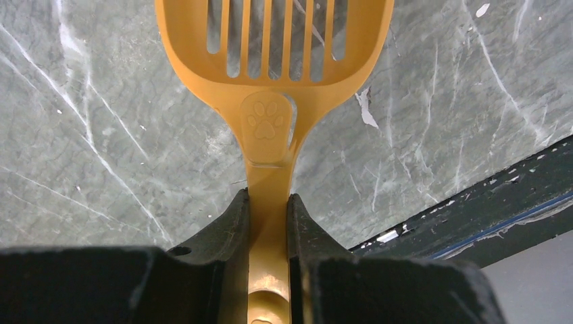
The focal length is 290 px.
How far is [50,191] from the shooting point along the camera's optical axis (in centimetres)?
21.6

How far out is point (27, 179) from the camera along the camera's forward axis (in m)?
0.209

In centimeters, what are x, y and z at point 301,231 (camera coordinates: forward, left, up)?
(9.4, -0.5, -2.2)

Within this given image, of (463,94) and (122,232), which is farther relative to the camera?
(122,232)

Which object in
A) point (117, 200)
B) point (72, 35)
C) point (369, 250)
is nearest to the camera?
point (72, 35)

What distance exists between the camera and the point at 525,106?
8.15 inches

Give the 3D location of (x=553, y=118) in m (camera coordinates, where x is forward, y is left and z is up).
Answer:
(0.214, -0.199, 0.034)

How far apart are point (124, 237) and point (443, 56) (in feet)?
0.920

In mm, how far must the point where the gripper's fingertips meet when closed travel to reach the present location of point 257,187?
26

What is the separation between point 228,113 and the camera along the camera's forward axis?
125mm

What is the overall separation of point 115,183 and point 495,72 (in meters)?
0.278

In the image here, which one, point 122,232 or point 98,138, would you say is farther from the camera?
point 122,232

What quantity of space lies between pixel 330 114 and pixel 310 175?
0.052 metres

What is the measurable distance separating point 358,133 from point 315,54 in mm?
68

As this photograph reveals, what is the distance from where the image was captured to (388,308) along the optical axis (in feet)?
0.102

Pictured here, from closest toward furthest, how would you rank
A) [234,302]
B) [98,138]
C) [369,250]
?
1. [234,302]
2. [98,138]
3. [369,250]

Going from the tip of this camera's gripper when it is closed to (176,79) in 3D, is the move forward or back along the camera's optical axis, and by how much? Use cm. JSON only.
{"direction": "forward", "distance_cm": 2.8}

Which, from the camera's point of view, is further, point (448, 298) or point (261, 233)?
point (261, 233)

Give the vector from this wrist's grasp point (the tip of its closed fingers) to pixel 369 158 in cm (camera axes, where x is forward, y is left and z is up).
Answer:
(7.3, -7.0, 2.2)

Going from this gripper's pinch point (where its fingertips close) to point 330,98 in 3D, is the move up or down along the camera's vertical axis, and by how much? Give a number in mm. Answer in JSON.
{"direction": "up", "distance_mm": 46}

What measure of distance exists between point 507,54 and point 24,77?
0.969 feet

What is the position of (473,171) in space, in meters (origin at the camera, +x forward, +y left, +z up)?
(0.238, -0.154, -0.006)

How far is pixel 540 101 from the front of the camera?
0.675 feet

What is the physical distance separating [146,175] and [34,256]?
0.637ft

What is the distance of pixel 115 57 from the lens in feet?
0.549

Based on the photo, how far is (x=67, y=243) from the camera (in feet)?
0.817

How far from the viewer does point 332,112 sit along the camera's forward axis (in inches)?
7.80
